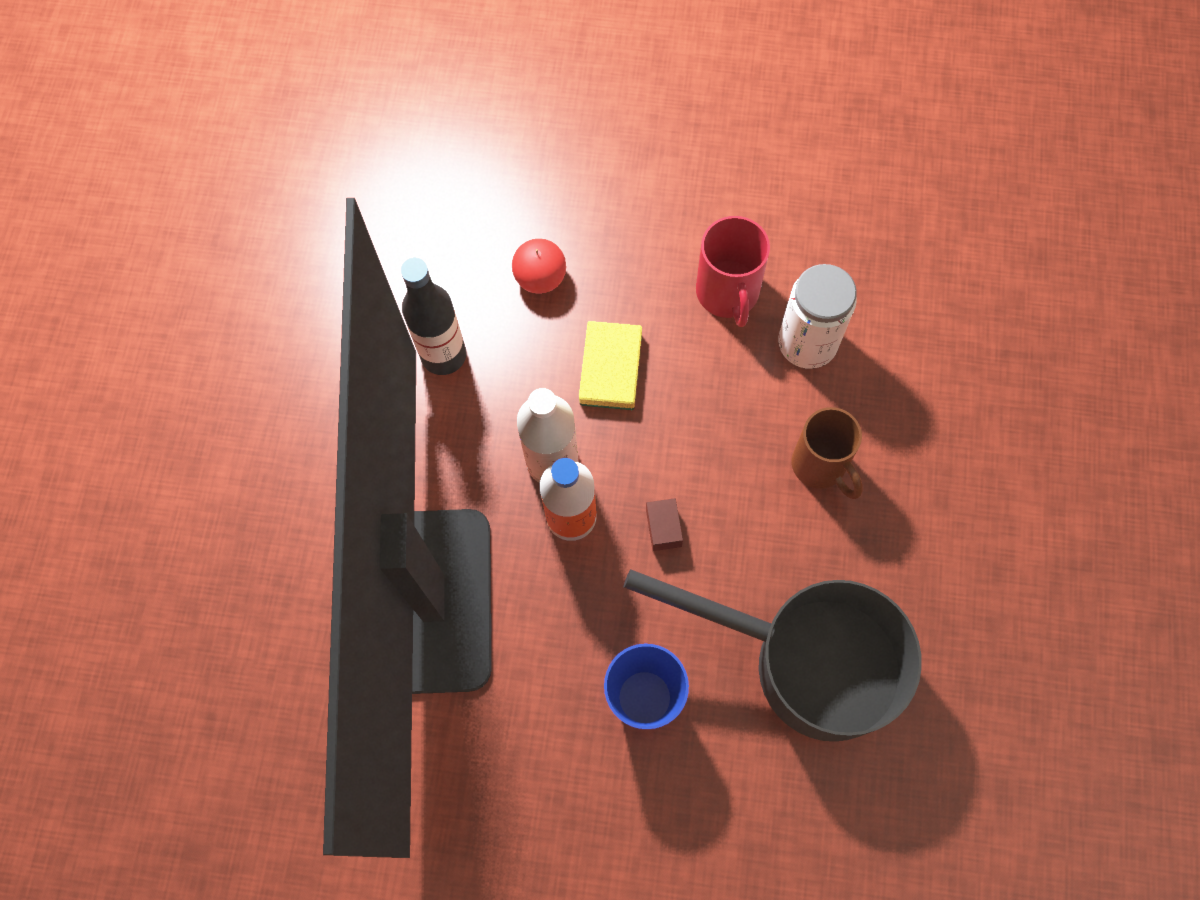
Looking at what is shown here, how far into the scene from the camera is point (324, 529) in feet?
4.820

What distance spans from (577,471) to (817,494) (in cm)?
34.0

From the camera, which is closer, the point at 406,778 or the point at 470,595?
the point at 406,778

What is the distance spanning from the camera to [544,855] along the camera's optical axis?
1.341 m

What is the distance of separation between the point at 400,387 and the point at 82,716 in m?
0.542

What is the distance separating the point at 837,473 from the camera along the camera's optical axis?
4.677ft

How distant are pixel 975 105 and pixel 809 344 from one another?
0.476 metres

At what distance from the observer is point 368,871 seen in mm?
1339

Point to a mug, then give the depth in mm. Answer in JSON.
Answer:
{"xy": [736, 256], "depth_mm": 1560}

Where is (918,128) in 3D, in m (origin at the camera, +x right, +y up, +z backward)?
(0.435, 0.439, -1.641)

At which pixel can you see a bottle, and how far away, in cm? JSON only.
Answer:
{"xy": [546, 431], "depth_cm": 133.1}

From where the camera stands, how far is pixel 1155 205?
159.6 centimetres

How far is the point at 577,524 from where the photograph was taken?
1396 millimetres

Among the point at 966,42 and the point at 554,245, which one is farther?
the point at 966,42

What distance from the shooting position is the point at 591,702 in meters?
1.395

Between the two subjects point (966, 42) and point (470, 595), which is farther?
point (966, 42)

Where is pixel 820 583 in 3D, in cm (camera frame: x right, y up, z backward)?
(24.6, -14.9, -134.0)

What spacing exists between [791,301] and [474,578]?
0.500m

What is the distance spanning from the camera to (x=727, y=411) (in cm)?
151.1
